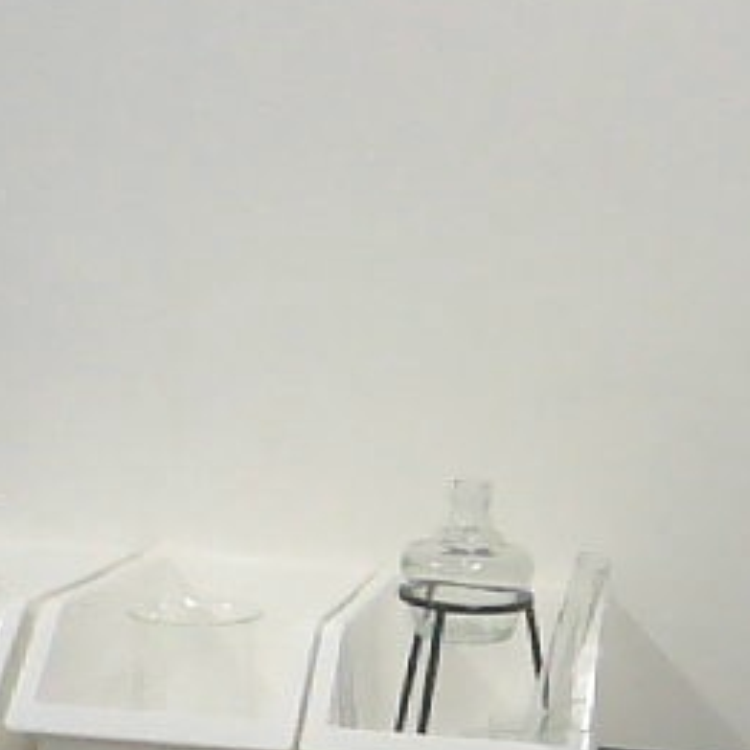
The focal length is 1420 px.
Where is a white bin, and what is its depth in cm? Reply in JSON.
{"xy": [162, 716], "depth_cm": 75.5}
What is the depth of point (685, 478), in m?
0.952
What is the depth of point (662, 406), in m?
0.946
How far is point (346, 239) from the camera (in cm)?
93.9
